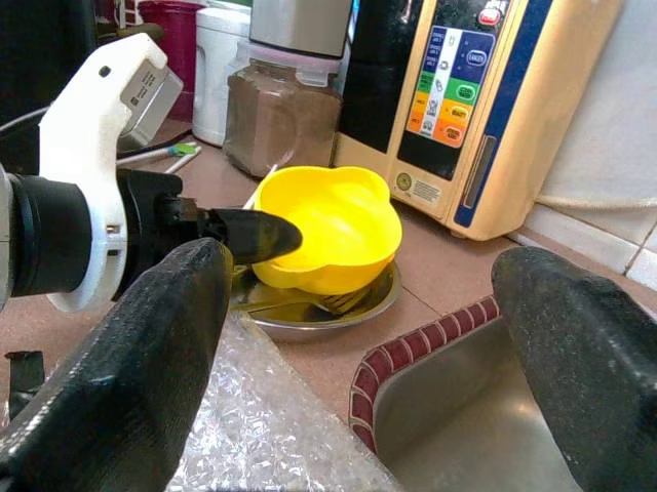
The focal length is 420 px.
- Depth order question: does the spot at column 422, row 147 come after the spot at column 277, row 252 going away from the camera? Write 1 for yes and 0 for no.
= 1
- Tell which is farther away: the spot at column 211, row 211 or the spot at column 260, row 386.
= spot at column 211, row 211
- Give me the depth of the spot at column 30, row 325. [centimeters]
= 22.9
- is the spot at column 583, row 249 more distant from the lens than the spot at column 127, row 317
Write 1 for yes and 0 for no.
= 1
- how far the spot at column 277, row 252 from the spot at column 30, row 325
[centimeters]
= 14.3
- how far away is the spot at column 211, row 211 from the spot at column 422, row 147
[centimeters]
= 26.8
